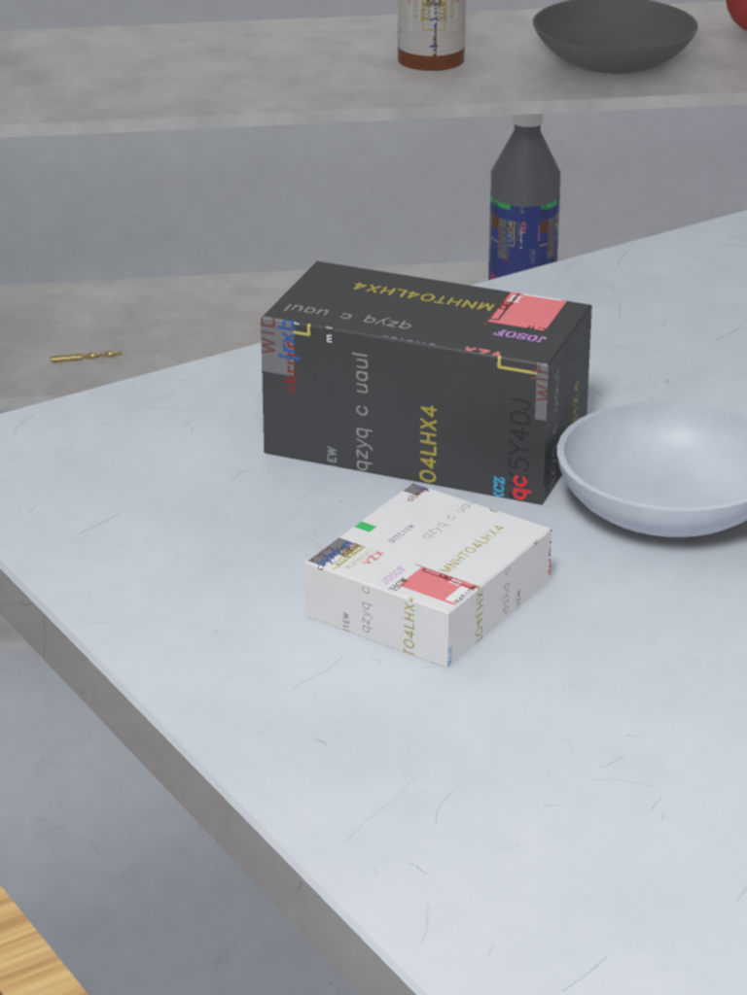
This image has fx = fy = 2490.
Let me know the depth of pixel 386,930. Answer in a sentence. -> I'd estimate 87.5 cm.
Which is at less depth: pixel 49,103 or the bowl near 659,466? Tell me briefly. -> Going with the bowl near 659,466.
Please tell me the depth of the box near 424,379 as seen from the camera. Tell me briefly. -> Depth: 112.7 cm.
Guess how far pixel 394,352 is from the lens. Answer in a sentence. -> That's 112.6 cm.
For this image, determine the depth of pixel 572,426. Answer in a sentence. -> I'd estimate 114.3 cm.
